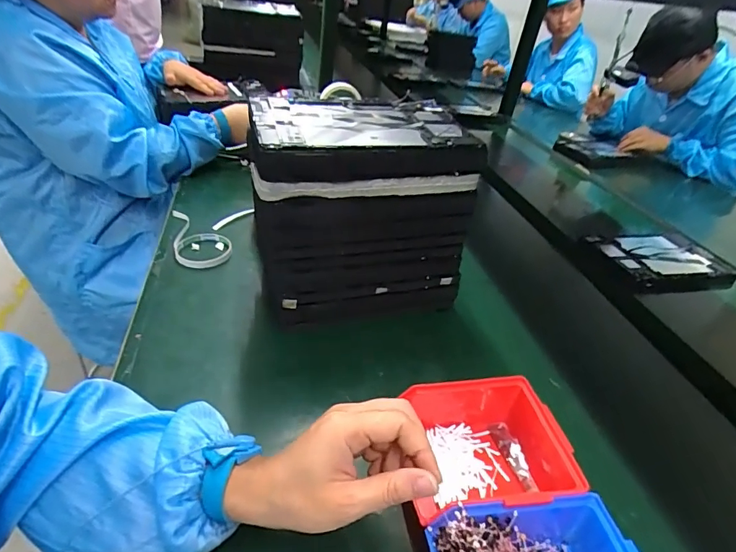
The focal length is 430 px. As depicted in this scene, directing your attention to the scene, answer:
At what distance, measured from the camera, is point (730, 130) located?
44.36 inches

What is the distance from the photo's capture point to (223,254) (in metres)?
0.658

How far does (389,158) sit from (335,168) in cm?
5.6

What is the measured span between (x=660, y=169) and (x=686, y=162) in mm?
72

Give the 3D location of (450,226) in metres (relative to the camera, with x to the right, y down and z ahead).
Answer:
(0.100, -0.060, 0.521)

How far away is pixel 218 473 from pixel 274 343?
0.701ft

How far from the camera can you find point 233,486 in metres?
0.306

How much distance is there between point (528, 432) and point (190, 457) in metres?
0.330

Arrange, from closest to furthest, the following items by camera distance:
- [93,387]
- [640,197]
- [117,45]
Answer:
[93,387]
[117,45]
[640,197]

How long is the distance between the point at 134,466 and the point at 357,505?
0.559ft

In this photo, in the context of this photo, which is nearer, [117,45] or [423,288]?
[423,288]

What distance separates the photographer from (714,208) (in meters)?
1.209

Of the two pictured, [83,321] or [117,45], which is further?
[117,45]

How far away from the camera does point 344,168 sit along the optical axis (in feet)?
1.417

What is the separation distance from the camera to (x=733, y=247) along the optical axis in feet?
4.065

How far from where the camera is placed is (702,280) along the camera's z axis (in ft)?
2.451

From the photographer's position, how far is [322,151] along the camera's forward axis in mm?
418

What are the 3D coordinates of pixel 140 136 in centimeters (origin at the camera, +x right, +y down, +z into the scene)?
(-45.2, -27.8, 85.6)

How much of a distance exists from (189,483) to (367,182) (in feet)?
1.017

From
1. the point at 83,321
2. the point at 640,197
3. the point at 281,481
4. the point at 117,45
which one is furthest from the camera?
the point at 640,197

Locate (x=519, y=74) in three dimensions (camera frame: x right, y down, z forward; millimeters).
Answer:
(453, -605, 1294)

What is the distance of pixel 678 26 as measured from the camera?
1.052m
